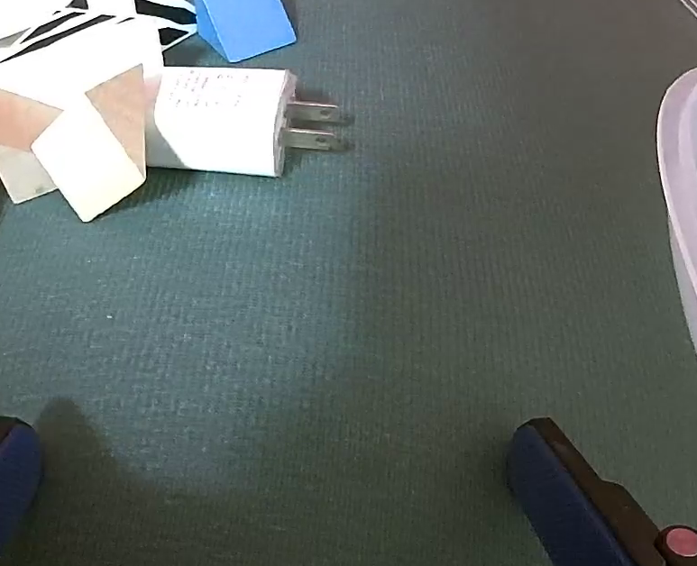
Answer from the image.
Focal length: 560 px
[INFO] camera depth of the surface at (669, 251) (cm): 16.4
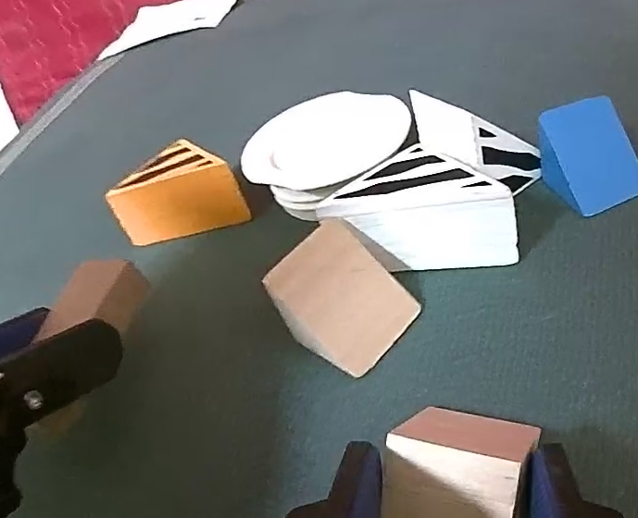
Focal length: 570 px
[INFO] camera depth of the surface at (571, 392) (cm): 13.1
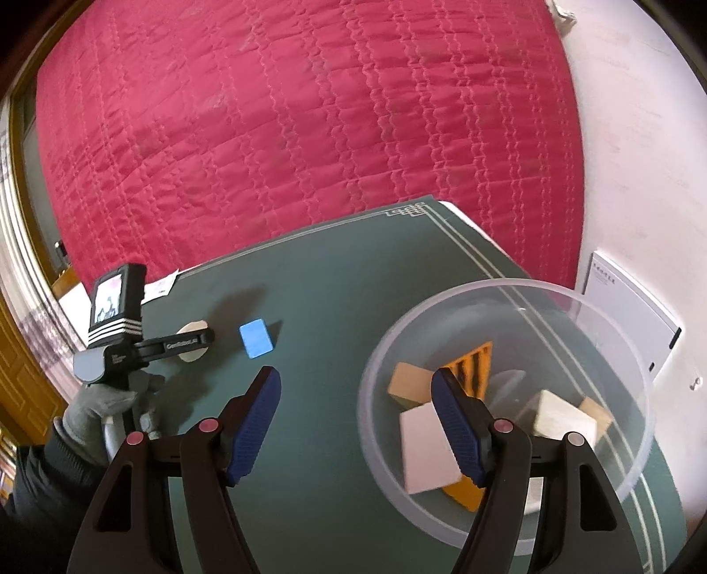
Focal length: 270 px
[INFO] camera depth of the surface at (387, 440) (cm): 15.5
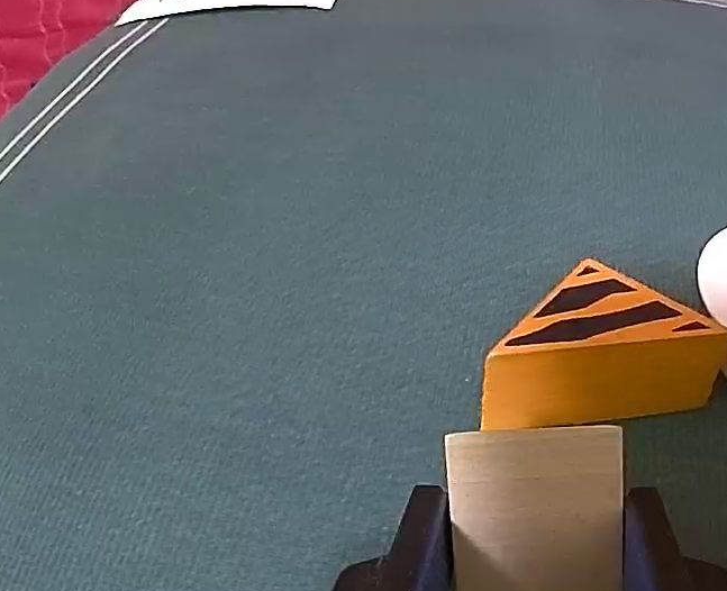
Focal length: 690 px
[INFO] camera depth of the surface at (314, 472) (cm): 16.0
